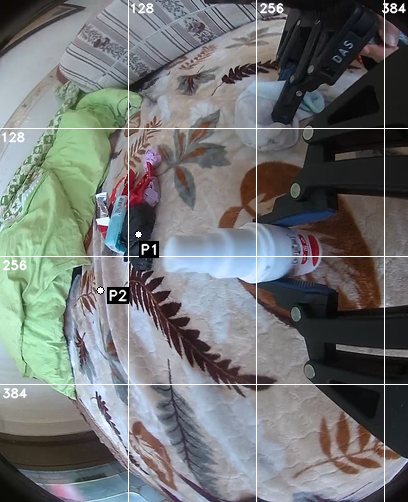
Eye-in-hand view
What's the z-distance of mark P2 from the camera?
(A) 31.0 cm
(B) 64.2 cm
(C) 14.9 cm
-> A
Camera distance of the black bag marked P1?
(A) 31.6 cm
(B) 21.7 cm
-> B
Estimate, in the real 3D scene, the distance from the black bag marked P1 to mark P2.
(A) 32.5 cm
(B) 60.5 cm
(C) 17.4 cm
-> C
